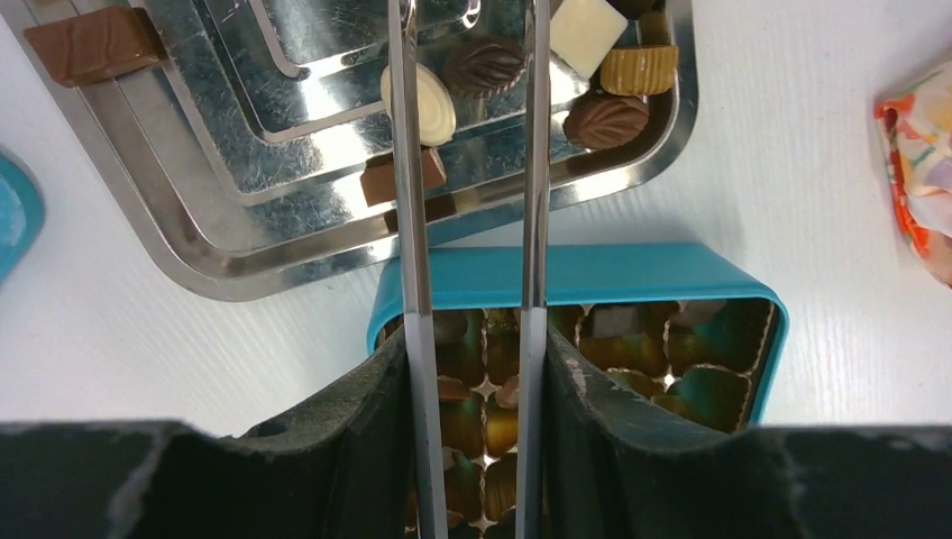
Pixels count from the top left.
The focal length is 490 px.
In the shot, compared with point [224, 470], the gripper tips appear higher.
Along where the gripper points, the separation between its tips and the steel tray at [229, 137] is 101 mm.
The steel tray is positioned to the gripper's left.
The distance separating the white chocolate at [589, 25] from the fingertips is 133 mm.
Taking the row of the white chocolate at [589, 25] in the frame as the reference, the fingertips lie below it.
